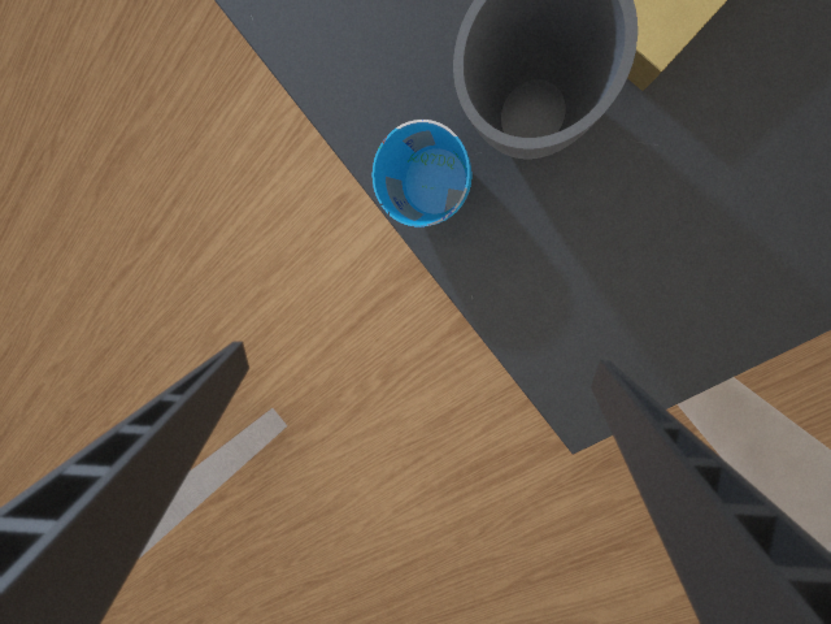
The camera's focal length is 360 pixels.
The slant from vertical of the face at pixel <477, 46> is 2°.
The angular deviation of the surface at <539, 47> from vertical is 10°.
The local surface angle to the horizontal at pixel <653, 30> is 0°.
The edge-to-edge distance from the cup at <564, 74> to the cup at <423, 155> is 1.2 cm.
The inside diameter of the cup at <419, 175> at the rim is 6.1 cm.
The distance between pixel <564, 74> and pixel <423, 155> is 10.2 cm.
